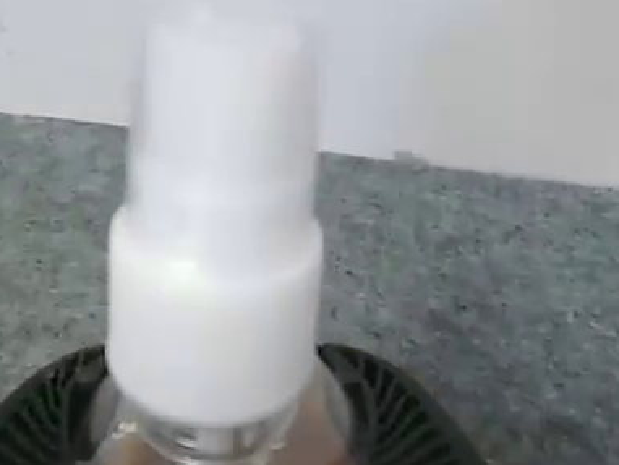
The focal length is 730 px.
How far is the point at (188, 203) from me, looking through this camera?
approximately 4 inches

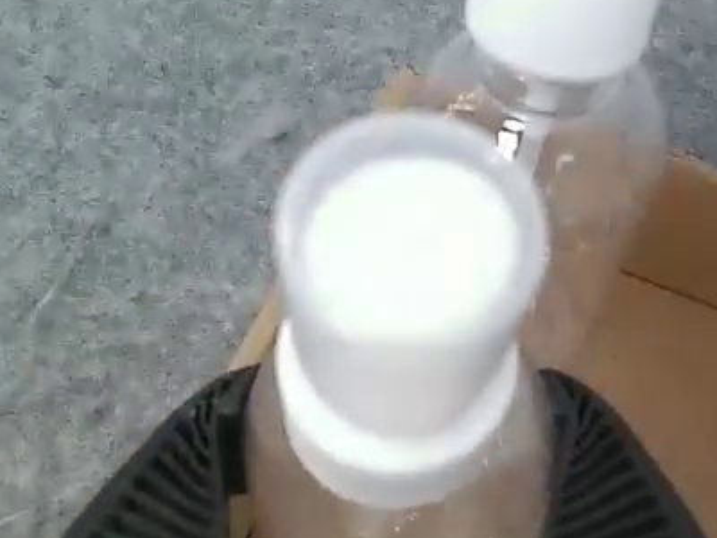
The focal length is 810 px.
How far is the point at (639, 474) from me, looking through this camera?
approximately 4 inches

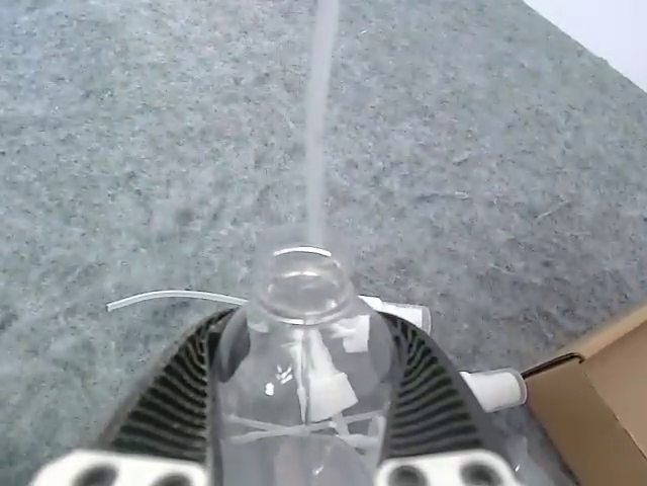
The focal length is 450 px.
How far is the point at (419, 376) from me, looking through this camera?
approximately 4 inches

